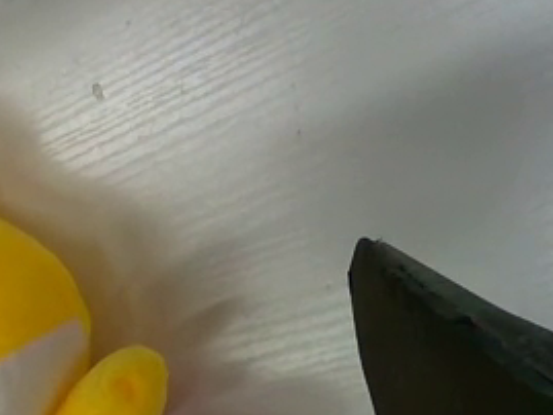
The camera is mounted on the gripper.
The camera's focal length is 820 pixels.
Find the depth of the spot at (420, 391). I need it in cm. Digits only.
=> 11.9
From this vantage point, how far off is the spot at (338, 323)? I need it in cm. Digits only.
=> 26.7
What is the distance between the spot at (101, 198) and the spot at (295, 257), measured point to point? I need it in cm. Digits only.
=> 7.0
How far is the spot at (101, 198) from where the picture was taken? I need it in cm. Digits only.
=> 27.8
